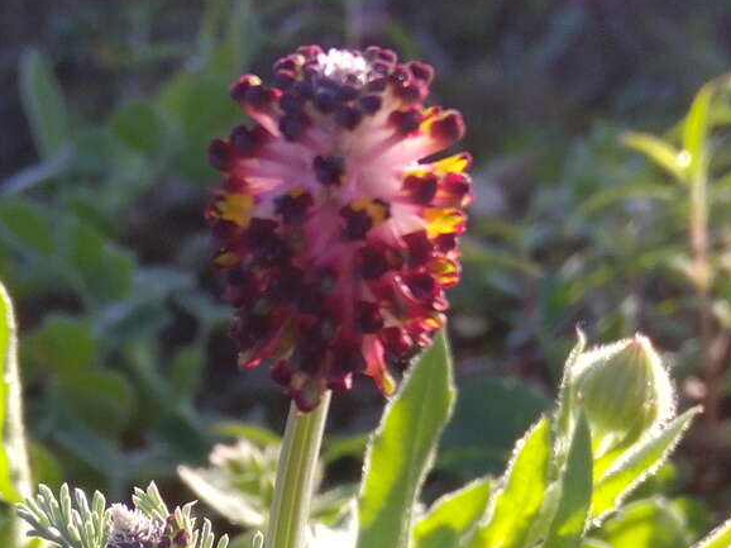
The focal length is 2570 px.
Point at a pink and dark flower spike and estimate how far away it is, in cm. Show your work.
Pixel: (338, 217)
Edges: (318, 404), (353, 48)
Apparent span = sqrt((353 - 318)**2 + (404 - 48)**2) = 358 px
True span ~ 2.5 cm
Distance = focal length * true span / apparent span = 2570 * 2.5 / 358 = 17.9 cm
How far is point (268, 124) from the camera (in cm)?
17.9
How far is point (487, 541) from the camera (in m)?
0.20
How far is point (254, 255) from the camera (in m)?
0.18
